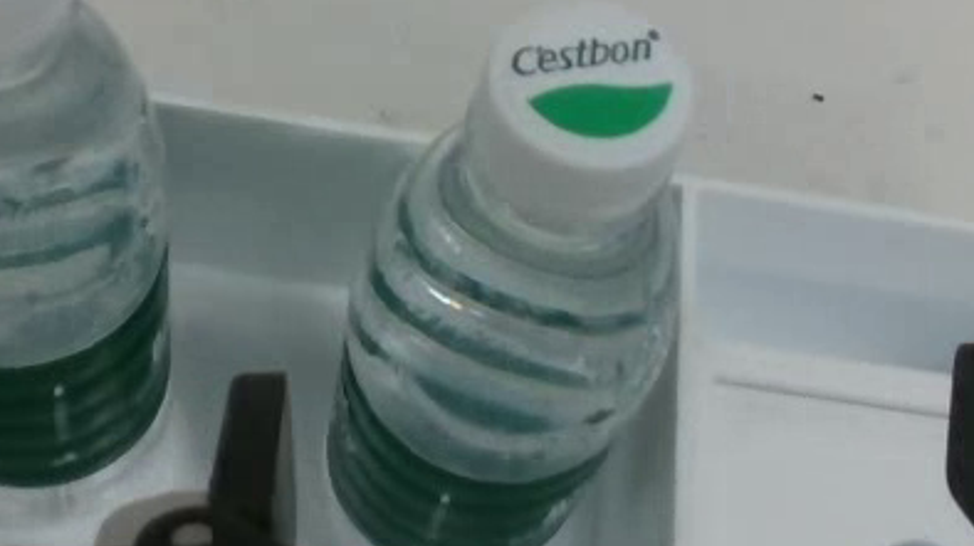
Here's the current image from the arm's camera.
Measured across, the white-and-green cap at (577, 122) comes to 3 centimeters.
